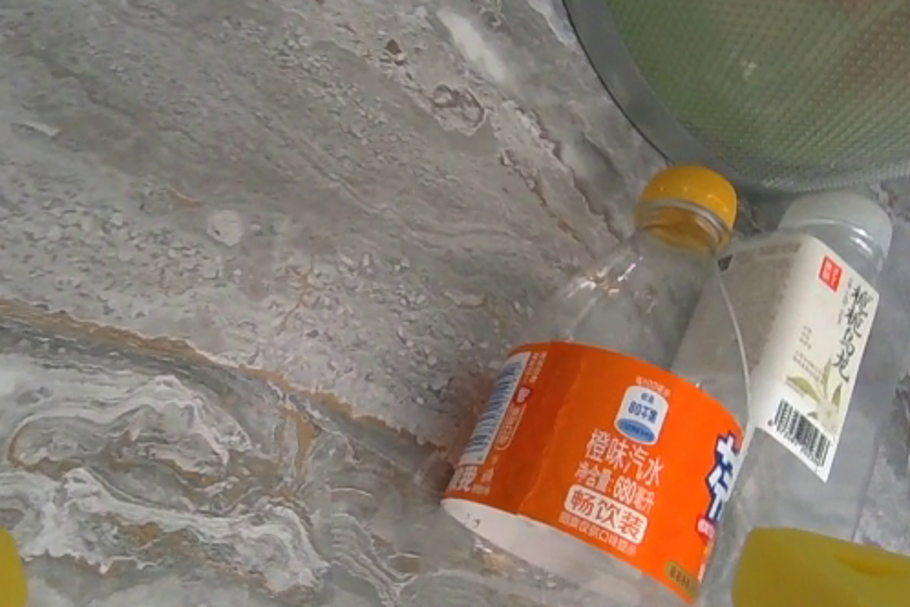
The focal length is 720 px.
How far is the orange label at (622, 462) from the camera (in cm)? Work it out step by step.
Actual size ≈ 6.4 cm
Endpoints: (488, 405), (724, 505)
Size in the image = √((724 - 488)² + (505 - 405)²) = 256 px
Distance = focal length × actual size / size in the image = 720 × 6.4 / 256 = 18.0 cm
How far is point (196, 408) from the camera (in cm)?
19.3
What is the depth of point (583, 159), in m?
0.270
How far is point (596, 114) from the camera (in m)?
0.275
